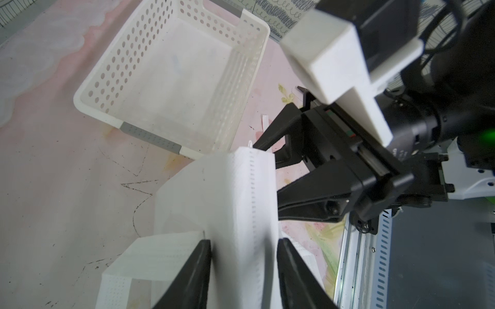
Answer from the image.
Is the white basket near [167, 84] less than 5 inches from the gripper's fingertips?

no

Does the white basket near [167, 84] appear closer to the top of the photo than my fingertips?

yes

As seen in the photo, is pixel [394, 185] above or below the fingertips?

above

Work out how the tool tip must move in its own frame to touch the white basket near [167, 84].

6.0 inches to the left, then 1.7 inches up, then 11.8 inches forward

